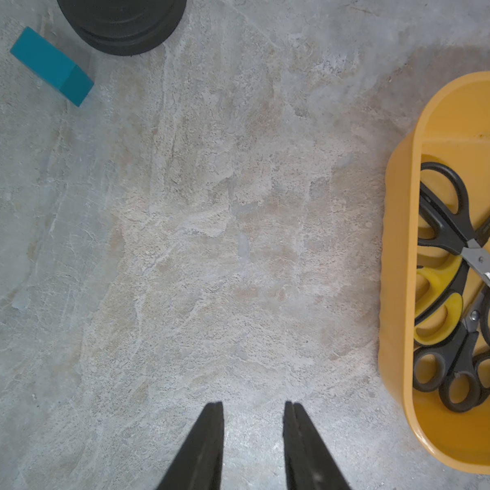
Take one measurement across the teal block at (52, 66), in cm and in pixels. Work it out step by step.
Actual span ≈ 2.5 cm
Edge pixels: (43, 78), (63, 53)
Span in the image = sqrt((63 - 43)^2 + (78 - 53)^2) = 32 px
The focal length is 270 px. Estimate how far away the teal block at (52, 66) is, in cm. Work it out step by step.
Depth = focal length * actual span / span in the image = 270 * 2.5 / 32 = 21.1 cm
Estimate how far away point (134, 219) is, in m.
0.236
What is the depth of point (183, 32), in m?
0.237
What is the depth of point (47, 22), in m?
0.237
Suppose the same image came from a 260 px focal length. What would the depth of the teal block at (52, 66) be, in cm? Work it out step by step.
Depth = focal length * actual span / span in the image = 260 * 2.5 / 32 = 20.3 cm
